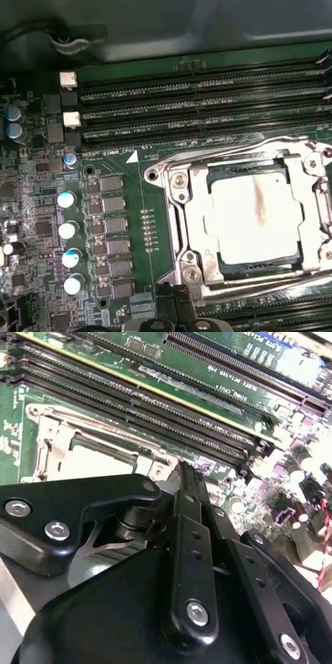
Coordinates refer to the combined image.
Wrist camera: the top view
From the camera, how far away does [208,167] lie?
18.6cm

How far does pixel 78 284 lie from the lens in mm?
171

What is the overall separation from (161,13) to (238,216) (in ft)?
0.338

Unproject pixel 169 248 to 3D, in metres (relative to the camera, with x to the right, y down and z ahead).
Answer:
(0.001, 0.041, 0.183)

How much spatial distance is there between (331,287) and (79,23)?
0.583 feet

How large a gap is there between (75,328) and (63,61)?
5.31 inches

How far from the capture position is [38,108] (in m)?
0.188

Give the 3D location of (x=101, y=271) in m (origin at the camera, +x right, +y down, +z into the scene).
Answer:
(-0.032, 0.052, 0.179)

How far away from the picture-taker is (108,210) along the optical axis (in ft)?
0.580

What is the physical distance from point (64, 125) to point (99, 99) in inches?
1.11

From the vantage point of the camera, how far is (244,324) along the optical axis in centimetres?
17.9

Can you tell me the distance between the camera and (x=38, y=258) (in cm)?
17.9

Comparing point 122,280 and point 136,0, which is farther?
point 122,280

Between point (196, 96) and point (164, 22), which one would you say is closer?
point (164, 22)

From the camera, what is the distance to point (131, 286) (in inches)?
6.92

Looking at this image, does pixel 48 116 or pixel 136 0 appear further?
pixel 48 116

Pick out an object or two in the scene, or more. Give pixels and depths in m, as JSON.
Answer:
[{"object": "cpu cover", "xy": [323, 208], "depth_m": 0.186}, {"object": "green motherboard", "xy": [124, 208], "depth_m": 0.181}]

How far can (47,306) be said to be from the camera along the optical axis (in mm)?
176
